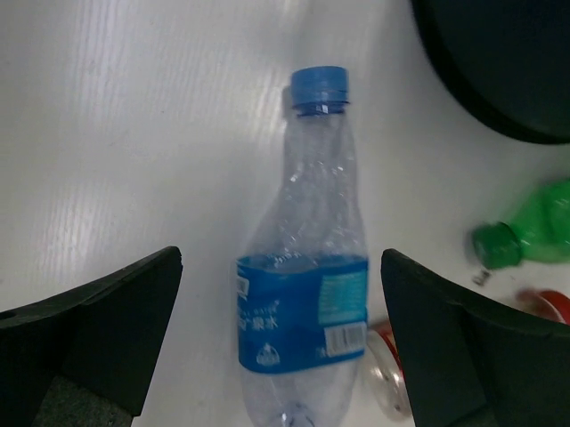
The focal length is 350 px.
Scrolling through this picture from its lower end, which of the blue-labelled bottle at pixel x=307, y=294 or the green bottle at pixel x=534, y=227 do you come across first? the blue-labelled bottle
If the gripper pulled the small red-labelled bottle at pixel x=392, y=365 sideways toward itself, which way would the small red-labelled bottle at pixel x=392, y=365 slide, left or right, from the camera's view? left
For a person standing where the camera is and facing the same way, which hand, right or left, is nearer to the small red-labelled bottle at pixel x=392, y=365? right
To crop this photo so the blue-labelled bottle at pixel x=307, y=294 is cut out but the green bottle at pixel x=534, y=227 stays in, which side should be trimmed: right or left? left
If the image were mirrored left-to-right, which side would the green bottle at pixel x=534, y=227 be on relative to the blue-labelled bottle at pixel x=307, y=294, right or left? left
